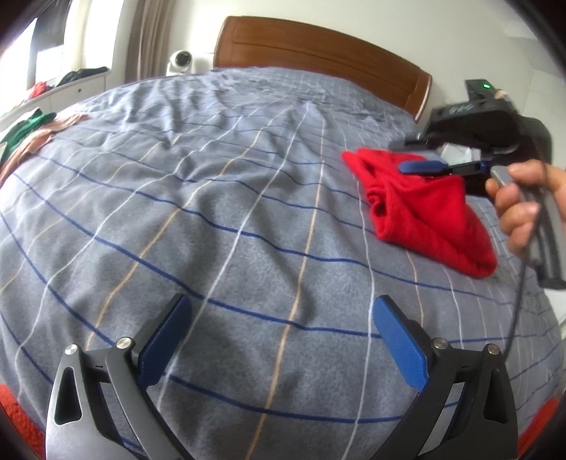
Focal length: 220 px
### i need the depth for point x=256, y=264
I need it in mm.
That's 133 millimeters.

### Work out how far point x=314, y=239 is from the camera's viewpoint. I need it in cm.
Maybe 16.1 centimeters.

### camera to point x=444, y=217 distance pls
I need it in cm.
17.3 centimeters or so.

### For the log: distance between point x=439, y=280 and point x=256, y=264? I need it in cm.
Best guess: 16.6 centimeters.

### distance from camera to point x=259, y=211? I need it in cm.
That's 16.8 centimeters.

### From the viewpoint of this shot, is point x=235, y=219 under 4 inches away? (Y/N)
N

